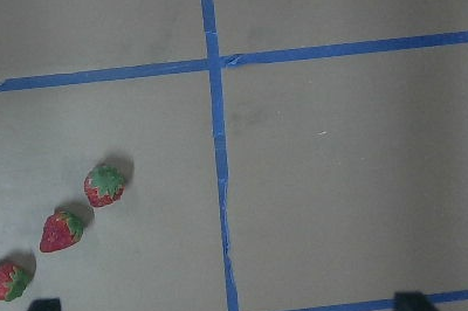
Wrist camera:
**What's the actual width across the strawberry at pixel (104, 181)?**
about 3.3 cm

